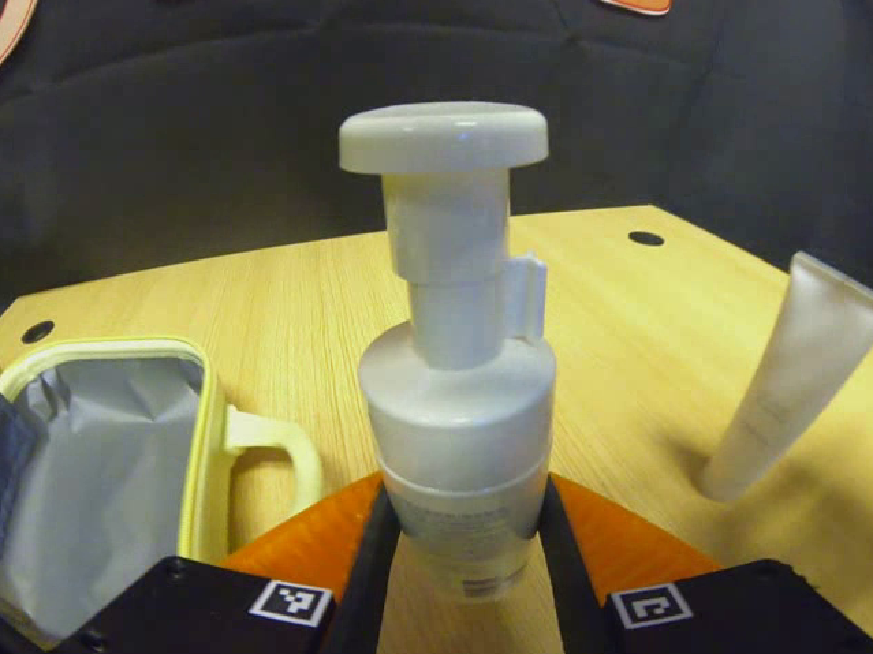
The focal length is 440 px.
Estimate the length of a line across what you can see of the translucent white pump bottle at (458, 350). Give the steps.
Real size ≈ 4.3 cm
Edge pixels: (364, 354), (548, 347)
Apparent size = √((548 - 364)² + (354 - 347)²) = 184 px
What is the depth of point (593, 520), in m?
0.105
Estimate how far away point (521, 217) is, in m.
0.644
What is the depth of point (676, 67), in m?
0.577
